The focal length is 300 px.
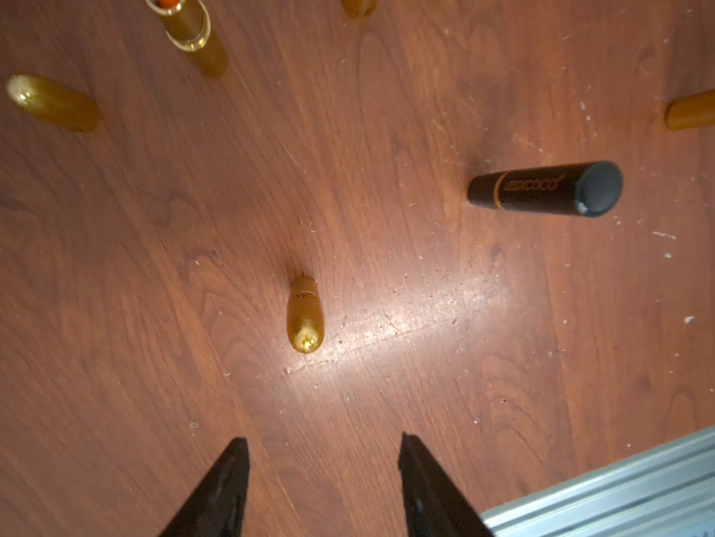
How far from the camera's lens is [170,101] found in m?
0.161

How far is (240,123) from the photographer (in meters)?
0.170

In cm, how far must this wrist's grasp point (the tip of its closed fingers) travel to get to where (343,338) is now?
11.6

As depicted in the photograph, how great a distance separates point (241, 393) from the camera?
205 mm

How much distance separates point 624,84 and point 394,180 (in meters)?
0.152

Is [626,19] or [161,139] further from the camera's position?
[626,19]

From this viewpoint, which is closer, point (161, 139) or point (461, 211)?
point (161, 139)

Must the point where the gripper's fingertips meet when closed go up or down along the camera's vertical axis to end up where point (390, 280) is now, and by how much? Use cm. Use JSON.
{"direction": "up", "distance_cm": 4.5}

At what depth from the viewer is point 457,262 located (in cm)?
21.2

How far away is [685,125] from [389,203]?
0.614ft

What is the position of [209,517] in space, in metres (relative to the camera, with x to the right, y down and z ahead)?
(-0.031, 0.049, 0.059)

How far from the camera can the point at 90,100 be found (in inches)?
5.87

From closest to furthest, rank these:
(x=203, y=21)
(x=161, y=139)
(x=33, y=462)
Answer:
(x=203, y=21)
(x=161, y=139)
(x=33, y=462)

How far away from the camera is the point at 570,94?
20.2 cm

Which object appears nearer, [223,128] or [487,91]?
[223,128]

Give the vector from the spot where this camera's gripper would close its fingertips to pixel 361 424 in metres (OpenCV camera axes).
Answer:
(0.012, 0.058, 0.134)

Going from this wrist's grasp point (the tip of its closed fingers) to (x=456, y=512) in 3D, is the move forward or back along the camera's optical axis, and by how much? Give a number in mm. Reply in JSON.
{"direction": "back", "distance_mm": 29}

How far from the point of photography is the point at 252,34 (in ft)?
0.531

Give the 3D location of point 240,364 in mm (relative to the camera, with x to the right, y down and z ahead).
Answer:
(-82, 62, 200)

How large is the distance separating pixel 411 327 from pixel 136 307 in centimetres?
18.5

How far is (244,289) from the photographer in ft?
0.623

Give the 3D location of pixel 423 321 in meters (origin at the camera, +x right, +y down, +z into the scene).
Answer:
(0.045, 0.036, 0.218)

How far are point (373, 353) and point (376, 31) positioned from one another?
0.186 meters

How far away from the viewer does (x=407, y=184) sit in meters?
0.195

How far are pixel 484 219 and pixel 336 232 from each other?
0.323 ft

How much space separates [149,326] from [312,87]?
6.78 inches

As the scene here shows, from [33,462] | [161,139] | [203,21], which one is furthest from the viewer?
[33,462]
